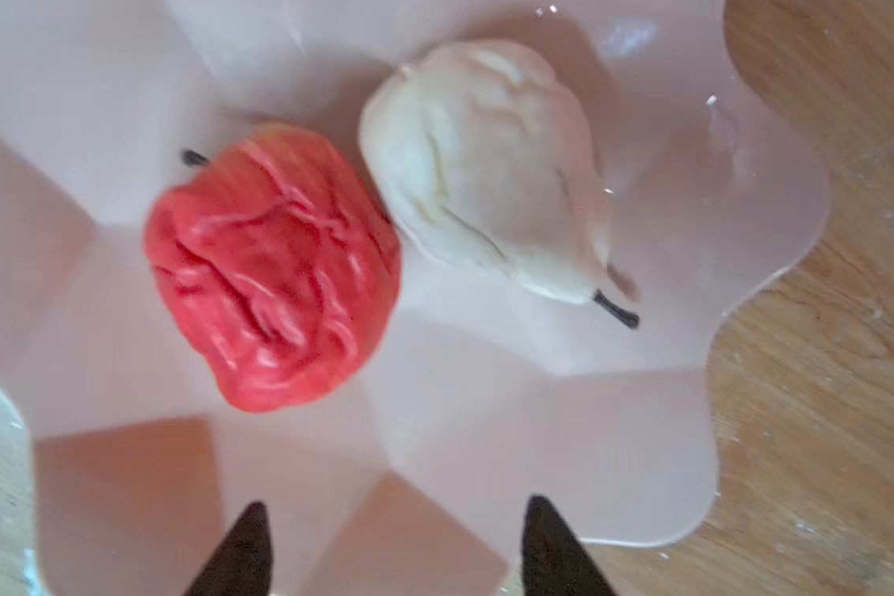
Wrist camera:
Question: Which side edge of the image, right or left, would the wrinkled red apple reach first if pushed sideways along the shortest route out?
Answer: left

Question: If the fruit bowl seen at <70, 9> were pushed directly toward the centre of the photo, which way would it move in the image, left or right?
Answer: right

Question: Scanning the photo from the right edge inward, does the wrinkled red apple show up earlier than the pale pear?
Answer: no

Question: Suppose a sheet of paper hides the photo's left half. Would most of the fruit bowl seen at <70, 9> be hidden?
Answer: yes

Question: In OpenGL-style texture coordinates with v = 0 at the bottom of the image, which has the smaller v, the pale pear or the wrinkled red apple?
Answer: the wrinkled red apple

